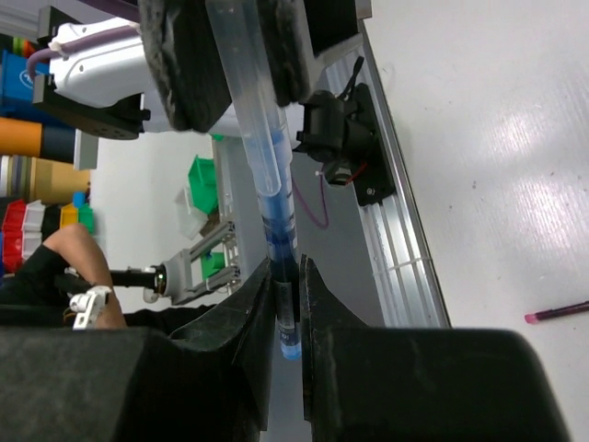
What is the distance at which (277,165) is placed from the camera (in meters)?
0.092

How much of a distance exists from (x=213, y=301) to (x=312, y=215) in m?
0.648

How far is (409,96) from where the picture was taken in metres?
0.527

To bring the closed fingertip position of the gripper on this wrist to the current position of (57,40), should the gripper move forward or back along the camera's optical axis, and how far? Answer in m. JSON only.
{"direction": "forward", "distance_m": 0.170}

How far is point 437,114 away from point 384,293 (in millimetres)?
265

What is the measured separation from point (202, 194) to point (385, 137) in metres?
0.869

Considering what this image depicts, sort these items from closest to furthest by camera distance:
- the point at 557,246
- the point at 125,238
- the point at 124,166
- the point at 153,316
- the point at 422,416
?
the point at 422,416, the point at 557,246, the point at 153,316, the point at 125,238, the point at 124,166

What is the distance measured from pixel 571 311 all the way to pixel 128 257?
2156 mm

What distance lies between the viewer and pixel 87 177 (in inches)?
91.81

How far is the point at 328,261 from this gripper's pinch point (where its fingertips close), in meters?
0.500

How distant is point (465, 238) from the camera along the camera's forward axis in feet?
1.468

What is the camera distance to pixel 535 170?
38.9cm

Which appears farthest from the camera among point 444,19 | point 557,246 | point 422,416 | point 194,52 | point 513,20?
point 444,19

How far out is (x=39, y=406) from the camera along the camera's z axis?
3.0 cm

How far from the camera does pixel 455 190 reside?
463mm

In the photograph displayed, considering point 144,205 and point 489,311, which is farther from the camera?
point 144,205

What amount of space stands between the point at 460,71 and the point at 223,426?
51.6cm

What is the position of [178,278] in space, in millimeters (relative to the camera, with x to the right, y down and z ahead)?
(-369, 178, 1081)

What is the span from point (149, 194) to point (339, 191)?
72.79 inches

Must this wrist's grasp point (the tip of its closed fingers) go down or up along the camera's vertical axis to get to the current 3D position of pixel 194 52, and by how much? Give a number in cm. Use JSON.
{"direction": "up", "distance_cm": 4.6}

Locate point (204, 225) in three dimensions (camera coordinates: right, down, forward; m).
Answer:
(-0.367, 0.023, 1.378)

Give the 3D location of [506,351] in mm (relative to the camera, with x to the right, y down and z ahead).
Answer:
(19, 12, 33)

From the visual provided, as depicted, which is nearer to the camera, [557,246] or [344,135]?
[557,246]

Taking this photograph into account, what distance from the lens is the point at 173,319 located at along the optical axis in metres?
1.079

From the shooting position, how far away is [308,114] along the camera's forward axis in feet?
1.555

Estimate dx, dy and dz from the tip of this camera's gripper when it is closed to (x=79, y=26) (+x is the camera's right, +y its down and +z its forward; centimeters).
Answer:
(-19.1, -18.9, 16.7)

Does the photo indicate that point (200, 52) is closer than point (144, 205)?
Yes
